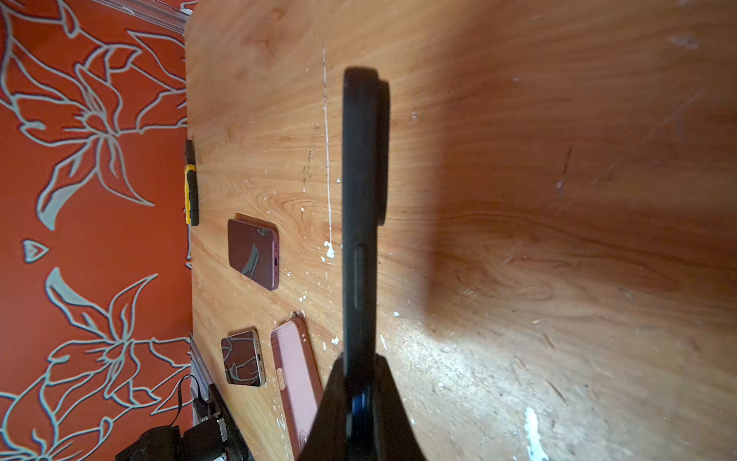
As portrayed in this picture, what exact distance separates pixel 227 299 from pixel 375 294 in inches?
18.35

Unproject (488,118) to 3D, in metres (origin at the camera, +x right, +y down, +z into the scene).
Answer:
(0.066, -0.051, 0.134)

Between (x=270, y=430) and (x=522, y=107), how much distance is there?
1.428 ft

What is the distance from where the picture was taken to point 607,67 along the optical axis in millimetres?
101

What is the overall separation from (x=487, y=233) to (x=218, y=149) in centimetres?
46.2

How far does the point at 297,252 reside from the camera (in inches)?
10.95

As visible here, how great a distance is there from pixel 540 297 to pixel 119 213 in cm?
78.4

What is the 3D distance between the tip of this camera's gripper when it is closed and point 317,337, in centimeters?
17.8

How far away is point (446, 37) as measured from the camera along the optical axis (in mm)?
148

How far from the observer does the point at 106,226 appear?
572 millimetres

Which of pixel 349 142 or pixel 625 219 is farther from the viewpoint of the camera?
pixel 625 219

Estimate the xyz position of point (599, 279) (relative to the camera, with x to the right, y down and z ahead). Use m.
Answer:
(0.099, 0.022, 0.106)

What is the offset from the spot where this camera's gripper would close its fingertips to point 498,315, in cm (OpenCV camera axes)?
(7.3, -0.5, 4.1)

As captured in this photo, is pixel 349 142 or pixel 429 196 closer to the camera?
pixel 349 142

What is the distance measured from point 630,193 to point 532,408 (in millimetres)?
101

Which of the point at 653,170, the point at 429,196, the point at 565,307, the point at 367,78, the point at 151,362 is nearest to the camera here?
the point at 367,78

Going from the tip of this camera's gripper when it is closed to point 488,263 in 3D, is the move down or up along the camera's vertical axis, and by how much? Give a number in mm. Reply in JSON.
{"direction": "up", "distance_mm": 30}

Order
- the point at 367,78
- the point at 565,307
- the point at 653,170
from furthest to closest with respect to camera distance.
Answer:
the point at 565,307 → the point at 653,170 → the point at 367,78

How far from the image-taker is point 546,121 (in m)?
0.116

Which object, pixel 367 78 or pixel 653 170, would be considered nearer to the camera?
pixel 367 78

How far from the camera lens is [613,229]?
10.3 cm

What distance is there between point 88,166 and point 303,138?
0.588m

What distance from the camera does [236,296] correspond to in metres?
0.422

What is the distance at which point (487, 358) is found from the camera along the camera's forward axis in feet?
0.459

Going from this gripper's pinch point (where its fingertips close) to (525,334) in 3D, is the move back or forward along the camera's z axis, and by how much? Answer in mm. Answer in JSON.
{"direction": "forward", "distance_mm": 32}

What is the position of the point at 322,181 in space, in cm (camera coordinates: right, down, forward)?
(-3.5, -3.6, 23.9)

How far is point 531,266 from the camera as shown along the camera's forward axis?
12.3 cm
